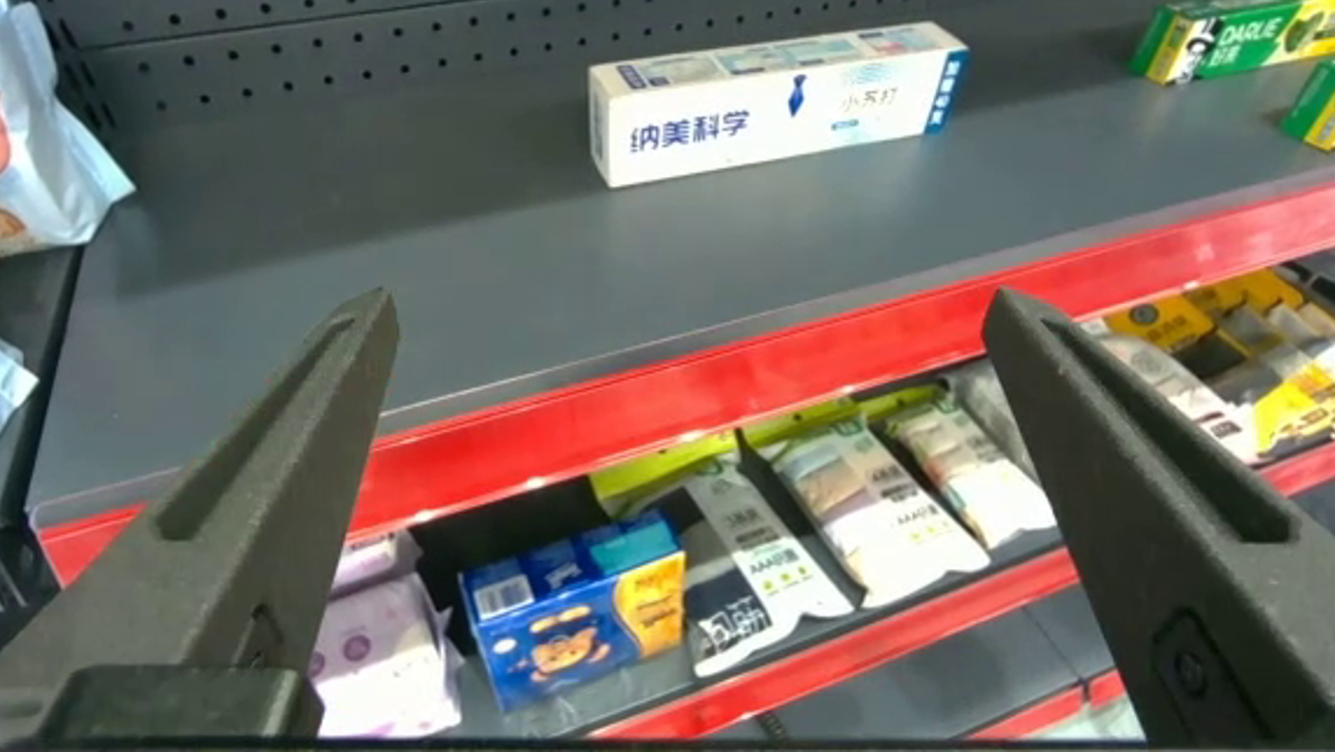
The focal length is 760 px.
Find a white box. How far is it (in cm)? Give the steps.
Pixel: (780, 103)
Edge pixels: (770, 44), (787, 157)
Size in pixels = √((787 − 770)² + (157 − 44)²) = 114 px
Actual size ≈ 6.5 cm
Distance = focal length × actual size ÷ size in pixels = 760 × 6.5 ÷ 114 = 43.3 cm
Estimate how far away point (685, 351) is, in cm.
34.2
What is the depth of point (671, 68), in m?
0.42
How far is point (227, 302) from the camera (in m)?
0.36
